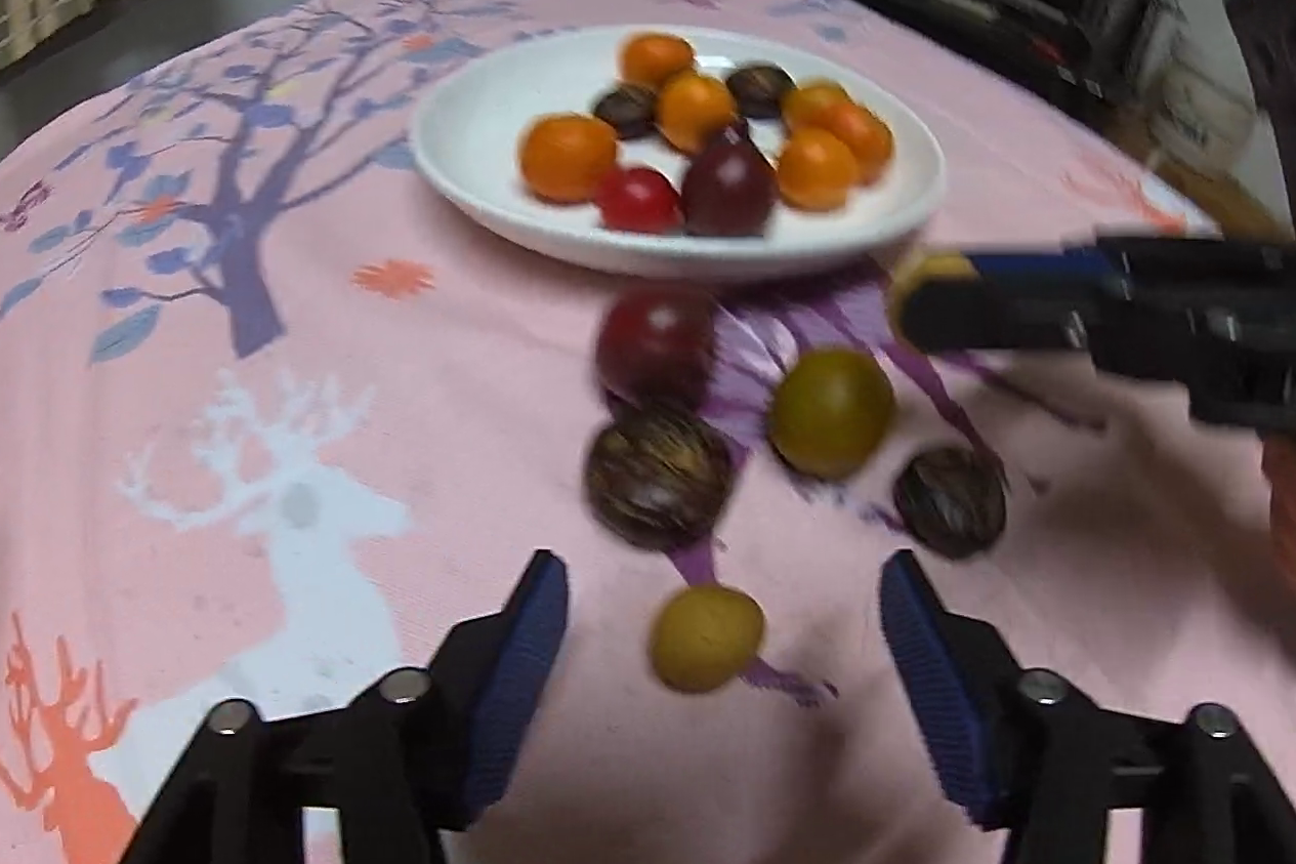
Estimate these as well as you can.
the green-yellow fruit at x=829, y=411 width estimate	3.4 centimetres.
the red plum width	3.4 centimetres.
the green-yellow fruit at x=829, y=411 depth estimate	17.2 centimetres.
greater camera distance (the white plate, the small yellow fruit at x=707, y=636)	The white plate.
